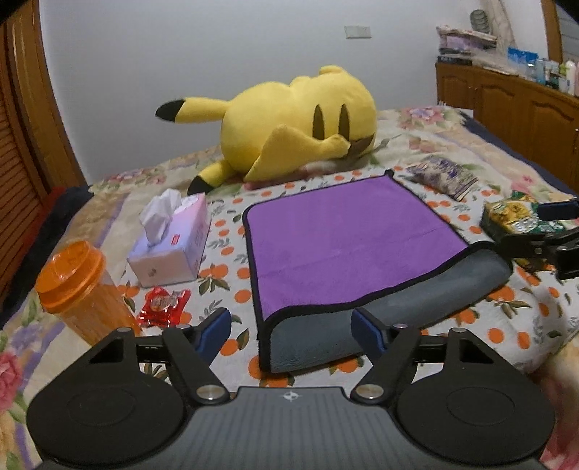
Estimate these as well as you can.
From where the picture was taken, the towel seen at (347,235) is about 36 cm away.
Depth-wise, of the point at (377,34) and the point at (485,193), the nearer is the point at (485,193).
Between the point at (454,104) and the point at (110,76), the one more in the foreground is the point at (110,76).
The range from the camera to the point at (157,131) is 139 cm.
